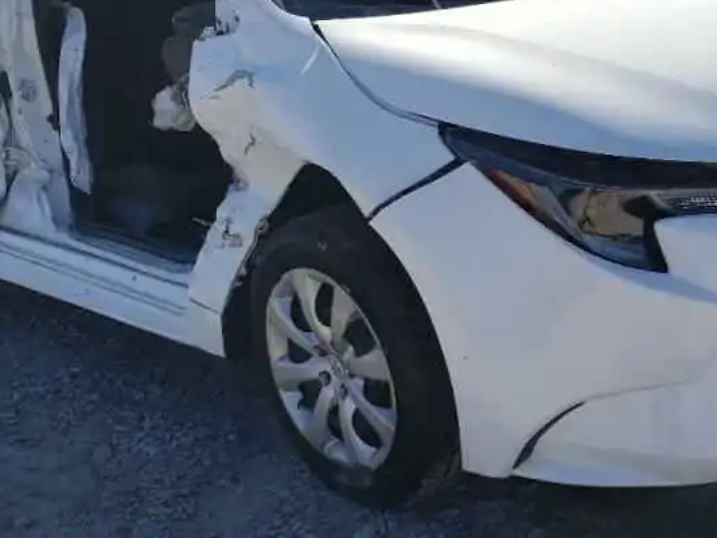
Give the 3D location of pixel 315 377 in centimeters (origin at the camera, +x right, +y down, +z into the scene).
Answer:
(-11, 27, 345)

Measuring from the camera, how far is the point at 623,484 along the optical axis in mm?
2882

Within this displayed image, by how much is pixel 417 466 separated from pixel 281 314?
1.81ft

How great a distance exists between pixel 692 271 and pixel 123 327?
2.65m

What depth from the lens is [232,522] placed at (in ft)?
11.6

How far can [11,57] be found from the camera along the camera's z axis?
4.49 metres

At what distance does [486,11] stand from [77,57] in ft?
5.10

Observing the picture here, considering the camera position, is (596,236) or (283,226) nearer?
(596,236)

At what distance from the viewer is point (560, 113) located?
113 inches

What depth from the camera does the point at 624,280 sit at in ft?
8.92

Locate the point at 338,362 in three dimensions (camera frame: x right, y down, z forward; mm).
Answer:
(-47, 230, 3375)

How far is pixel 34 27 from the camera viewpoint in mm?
4414

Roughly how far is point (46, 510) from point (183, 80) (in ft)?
4.49

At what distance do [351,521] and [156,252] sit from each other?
3.74 ft

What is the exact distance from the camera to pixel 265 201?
11.4 feet

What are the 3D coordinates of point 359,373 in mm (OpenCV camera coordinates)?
(6, 253, 3318)

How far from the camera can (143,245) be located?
13.8 ft

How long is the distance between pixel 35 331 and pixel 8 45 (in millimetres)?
1066

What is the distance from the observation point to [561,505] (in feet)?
11.2
